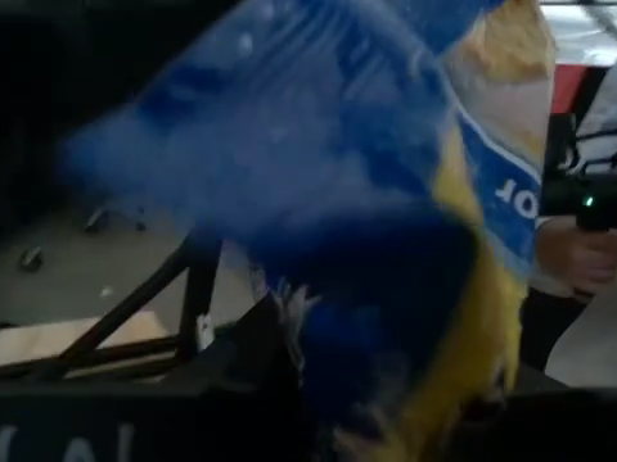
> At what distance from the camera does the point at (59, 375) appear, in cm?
58.2
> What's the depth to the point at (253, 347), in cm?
7.0
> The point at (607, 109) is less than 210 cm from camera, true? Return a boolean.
true
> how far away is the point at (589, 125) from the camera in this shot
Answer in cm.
155.3
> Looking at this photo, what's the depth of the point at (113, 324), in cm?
59.7
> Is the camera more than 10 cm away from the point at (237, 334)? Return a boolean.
false
